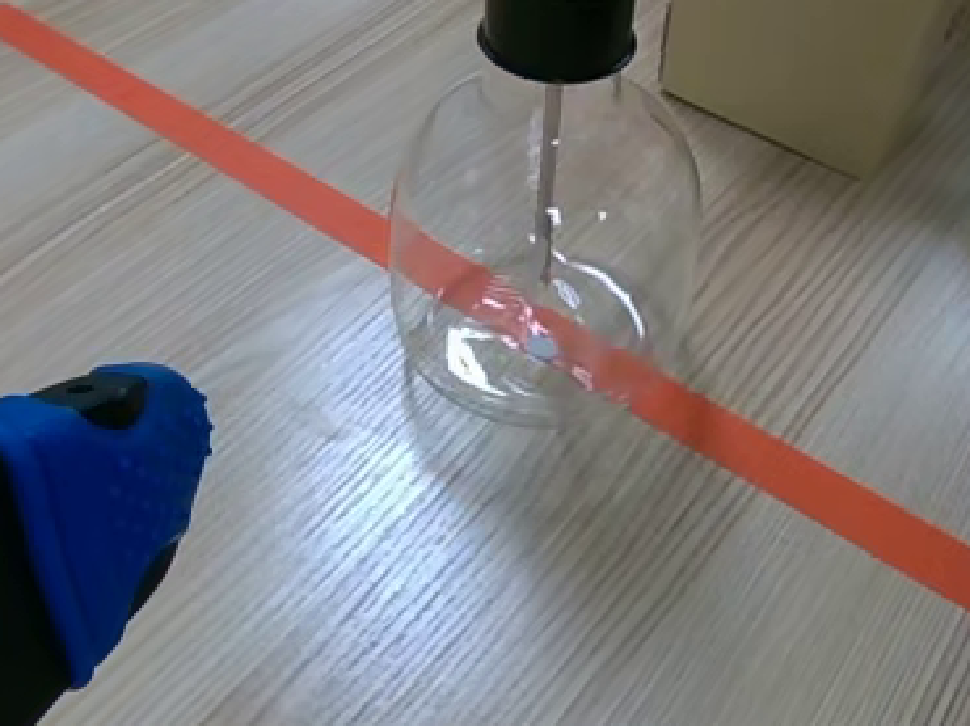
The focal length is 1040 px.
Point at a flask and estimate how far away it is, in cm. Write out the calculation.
Pixel: (546, 182)
Edges: (418, 134), (680, 134)
Apparent size = 680 - 418 = 262 px
Real size ≈ 7.2 cm
Distance = focal length · real size / apparent size = 1040 · 7.2 / 262 = 28.6 cm
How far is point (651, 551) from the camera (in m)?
0.299
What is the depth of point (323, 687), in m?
0.272
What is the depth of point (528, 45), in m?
0.248
